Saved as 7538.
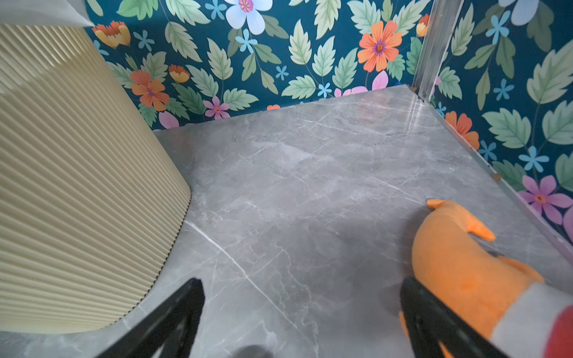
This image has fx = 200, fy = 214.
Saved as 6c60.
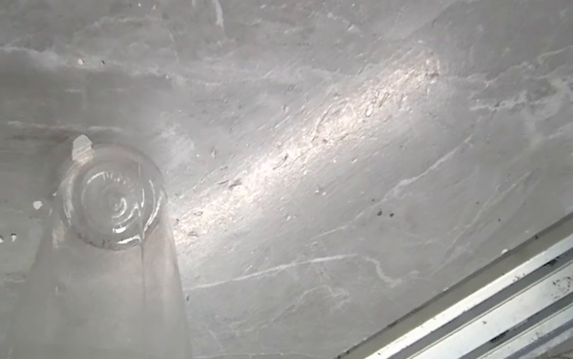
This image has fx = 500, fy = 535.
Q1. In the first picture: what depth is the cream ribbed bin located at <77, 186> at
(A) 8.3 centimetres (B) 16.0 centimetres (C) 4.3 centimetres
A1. (B) 16.0 centimetres

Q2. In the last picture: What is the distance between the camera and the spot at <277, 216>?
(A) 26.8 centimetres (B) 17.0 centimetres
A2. (A) 26.8 centimetres

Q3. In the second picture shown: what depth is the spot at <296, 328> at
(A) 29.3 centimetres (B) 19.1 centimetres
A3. (A) 29.3 centimetres

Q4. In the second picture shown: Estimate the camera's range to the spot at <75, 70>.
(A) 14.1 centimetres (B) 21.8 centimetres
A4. (B) 21.8 centimetres

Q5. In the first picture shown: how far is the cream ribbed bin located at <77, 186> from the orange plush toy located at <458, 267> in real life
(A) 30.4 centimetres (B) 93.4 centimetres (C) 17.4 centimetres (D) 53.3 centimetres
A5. (A) 30.4 centimetres

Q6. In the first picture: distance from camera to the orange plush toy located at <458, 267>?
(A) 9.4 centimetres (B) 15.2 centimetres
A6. (B) 15.2 centimetres

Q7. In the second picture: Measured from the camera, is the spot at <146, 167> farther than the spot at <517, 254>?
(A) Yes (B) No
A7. (B) No

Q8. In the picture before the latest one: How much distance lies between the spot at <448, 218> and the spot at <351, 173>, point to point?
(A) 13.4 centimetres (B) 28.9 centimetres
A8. (A) 13.4 centimetres

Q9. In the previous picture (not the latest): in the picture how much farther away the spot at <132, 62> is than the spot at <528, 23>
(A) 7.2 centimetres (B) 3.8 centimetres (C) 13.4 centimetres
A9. (C) 13.4 centimetres

